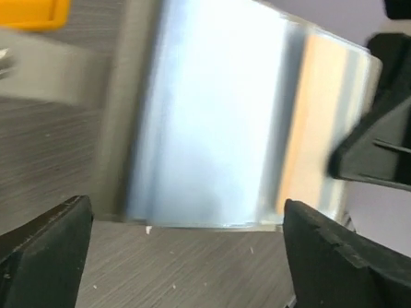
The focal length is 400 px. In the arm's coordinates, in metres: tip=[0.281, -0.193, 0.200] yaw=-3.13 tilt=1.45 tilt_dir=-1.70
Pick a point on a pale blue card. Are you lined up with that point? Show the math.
Pale blue card: at (208, 119)
Going straight down, the gripper lands at: (167, 210)
Error right in the image ≈ 0.001 m
Error up in the image ≈ 0.034 m
Image right, in the arm's axes = (cos(yaw), sin(yaw)) = (cos(-3.13), sin(-3.13)) = (-1.000, -0.012)
Image up, in the arm's axes = (-sin(yaw), cos(yaw)) = (0.012, -1.000)
Move = error right × image right + error up × image up = 0.001 × (-1.000, -0.012) + 0.034 × (0.012, -1.000) = (-0.001, -0.034) m
Target = tip + move = (0.281, -0.193) + (-0.001, -0.034) = (0.280, -0.227) m
Distance to move = √((-0.001)² + (-0.034)²) = 0.034 m
Lined up (within 0.02 m)? 0.034 ≥ 0.02, so no
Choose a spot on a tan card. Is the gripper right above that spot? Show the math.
Tan card: at (313, 119)
Going straight down, the gripper lands at: (167, 210)
Error right in the image ≈ 0.061 m
Error up in the image ≈ 0.055 m
Image right, in the arm's axes = (cos(yaw), sin(yaw)) = (cos(-3.13), sin(-3.13)) = (-1.000, -0.012)
Image up, in the arm's axes = (-sin(yaw), cos(yaw)) = (0.012, -1.000)
Move = error right × image right + error up × image up = 0.061 × (-1.000, -0.012) + 0.055 × (0.012, -1.000) = (-0.060, -0.056) m
Target = tip + move = (0.281, -0.193) + (-0.060, -0.056) = (0.221, -0.249) m
Distance to move = √((-0.060)² + (-0.056)²) = 0.082 m
Lined up (within 0.02 m)? 0.082 ≥ 0.02, so no
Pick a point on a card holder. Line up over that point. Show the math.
Card holder: at (119, 99)
Going straight down, the gripper lands at: (167, 210)
Error right in the image ≈ -0.033 m
Error up in the image ≈ 0.031 m
Image right, in the arm's axes = (cos(yaw), sin(yaw)) = (cos(-3.13), sin(-3.13)) = (-1.000, -0.012)
Image up, in the arm's axes = (-sin(yaw), cos(yaw)) = (0.012, -1.000)
Move = error right × image right + error up × image up = -0.033 × (-1.000, -0.012) + 0.031 × (0.012, -1.000) = (0.033, -0.031) m
Target = tip + move = (0.281, -0.193) + (0.033, -0.031) = (0.314, -0.224) m
Distance to move = √(0.033² + (-0.031)²) = 0.045 m
Already lined up (within 0.02 m)? 0.045 ≥ 0.02, so no
